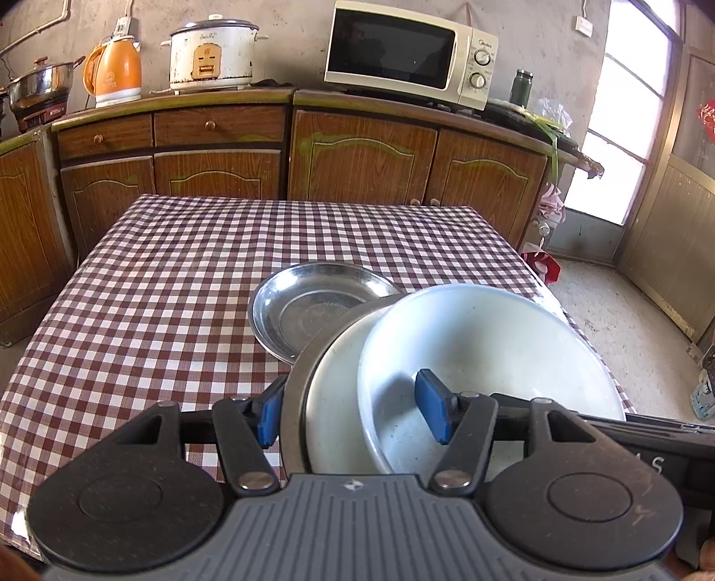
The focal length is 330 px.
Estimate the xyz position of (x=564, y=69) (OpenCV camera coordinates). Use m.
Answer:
(0.961, -1.072, 1.011)

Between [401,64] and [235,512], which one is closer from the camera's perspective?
[235,512]

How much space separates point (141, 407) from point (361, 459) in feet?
1.07

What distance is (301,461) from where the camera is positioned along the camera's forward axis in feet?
0.32

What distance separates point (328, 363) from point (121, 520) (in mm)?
87

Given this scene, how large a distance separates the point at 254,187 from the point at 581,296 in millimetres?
1649

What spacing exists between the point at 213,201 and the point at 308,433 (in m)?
0.77

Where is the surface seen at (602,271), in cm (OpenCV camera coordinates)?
(167.3, -21.7, 179.4)

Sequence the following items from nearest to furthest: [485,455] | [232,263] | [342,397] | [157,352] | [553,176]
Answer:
[485,455]
[342,397]
[157,352]
[232,263]
[553,176]

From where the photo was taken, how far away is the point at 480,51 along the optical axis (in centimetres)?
67.9

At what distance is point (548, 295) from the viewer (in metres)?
0.58

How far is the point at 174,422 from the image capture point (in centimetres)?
8.0

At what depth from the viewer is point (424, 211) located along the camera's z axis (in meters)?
0.83

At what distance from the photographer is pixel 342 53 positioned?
27.25 inches

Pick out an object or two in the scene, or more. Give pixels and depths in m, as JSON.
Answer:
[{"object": "white bowl", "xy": [487, 340], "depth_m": 0.166}, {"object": "steel plate", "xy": [295, 385], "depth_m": 0.115}, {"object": "white plate", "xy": [340, 402], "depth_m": 0.103}, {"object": "worktop", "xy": [157, 291], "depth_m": 0.443}]

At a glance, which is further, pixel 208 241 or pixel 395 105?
pixel 395 105

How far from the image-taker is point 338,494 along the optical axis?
0.05 metres

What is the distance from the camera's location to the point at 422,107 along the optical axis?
735 mm
